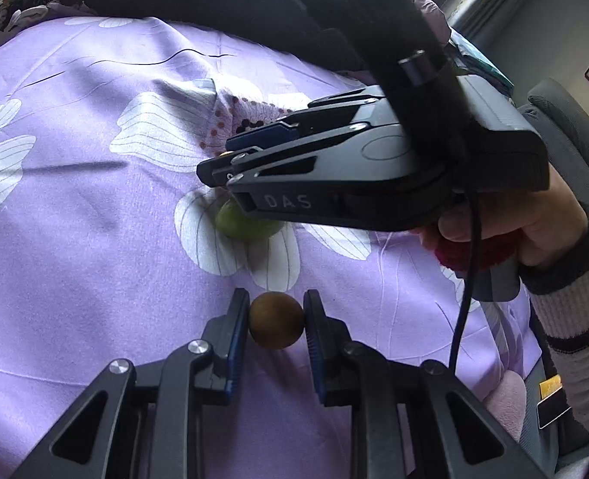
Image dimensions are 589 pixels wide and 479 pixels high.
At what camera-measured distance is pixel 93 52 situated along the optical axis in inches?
7.36

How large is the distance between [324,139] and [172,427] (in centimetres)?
10.7

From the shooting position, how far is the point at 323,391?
0.227ft

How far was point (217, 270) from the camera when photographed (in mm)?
136

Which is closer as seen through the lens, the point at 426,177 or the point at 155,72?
the point at 426,177

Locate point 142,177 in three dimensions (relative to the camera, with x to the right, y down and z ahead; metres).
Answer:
(-0.082, -0.033, 0.124)

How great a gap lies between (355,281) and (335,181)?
133 millimetres

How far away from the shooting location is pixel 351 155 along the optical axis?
7.9cm

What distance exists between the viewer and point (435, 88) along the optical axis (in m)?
0.052

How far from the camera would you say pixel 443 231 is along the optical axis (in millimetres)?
88

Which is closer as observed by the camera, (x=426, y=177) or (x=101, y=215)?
(x=426, y=177)

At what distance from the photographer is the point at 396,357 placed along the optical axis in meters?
0.164

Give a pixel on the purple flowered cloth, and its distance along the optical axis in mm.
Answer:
[76, 251], 89 mm

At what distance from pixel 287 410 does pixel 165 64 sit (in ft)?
1.139

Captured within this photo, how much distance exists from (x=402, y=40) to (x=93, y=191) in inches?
5.76

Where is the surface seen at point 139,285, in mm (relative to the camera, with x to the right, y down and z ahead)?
(-65, 20, 97)

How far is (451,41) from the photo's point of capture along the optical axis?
0.521 meters

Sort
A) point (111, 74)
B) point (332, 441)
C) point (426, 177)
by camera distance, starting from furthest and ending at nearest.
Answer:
point (111, 74) > point (332, 441) > point (426, 177)
